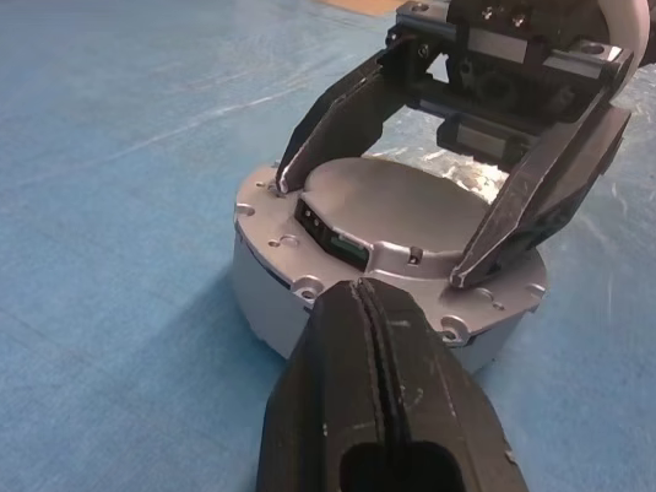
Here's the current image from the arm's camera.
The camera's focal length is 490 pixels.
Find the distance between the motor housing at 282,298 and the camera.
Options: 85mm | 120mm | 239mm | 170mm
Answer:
120mm
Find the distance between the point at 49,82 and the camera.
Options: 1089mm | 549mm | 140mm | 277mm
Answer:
277mm
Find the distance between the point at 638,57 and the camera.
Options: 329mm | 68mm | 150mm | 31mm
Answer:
150mm
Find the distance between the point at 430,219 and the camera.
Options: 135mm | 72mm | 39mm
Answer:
135mm
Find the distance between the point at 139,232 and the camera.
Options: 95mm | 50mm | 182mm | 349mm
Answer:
182mm
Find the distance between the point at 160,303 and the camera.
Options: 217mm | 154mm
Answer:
154mm
